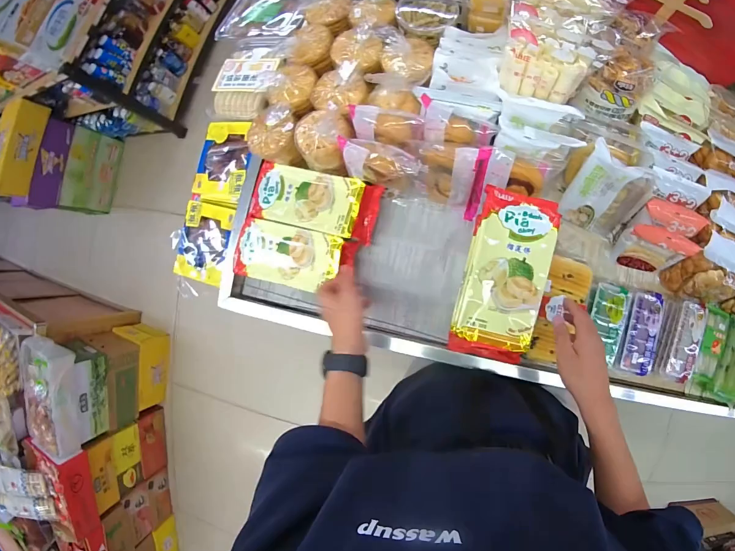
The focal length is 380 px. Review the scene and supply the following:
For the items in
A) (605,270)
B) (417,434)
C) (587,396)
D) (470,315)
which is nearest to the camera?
(587,396)

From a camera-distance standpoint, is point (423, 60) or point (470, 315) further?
point (423, 60)

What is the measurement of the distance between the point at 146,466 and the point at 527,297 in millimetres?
1854

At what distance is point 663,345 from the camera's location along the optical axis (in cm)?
57.2

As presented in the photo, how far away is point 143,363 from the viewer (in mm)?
1439

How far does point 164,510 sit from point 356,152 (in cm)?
201.9

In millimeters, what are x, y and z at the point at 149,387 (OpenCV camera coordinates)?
(-1037, 476, 1486)

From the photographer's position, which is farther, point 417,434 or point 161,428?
point 161,428

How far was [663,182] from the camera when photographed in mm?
476

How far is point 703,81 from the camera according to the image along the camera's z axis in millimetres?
450

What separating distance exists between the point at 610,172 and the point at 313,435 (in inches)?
23.48

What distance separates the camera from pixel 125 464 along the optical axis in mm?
1263

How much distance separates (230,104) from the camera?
2.330ft

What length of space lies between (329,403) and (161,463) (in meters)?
1.719

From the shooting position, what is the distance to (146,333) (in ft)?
5.012

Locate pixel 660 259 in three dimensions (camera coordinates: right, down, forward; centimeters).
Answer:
(55.5, -4.8, 56.0)

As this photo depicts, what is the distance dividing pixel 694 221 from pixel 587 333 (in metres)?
0.339

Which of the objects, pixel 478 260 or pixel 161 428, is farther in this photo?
pixel 161 428

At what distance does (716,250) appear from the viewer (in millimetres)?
436

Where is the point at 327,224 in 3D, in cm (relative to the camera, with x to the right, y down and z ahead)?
(-7.3, -9.2, 66.8)

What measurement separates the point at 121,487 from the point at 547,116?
6.384 ft

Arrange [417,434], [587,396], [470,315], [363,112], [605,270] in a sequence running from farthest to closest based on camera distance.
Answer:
[605,270] > [363,112] > [470,315] > [417,434] > [587,396]

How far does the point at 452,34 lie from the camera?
561 mm
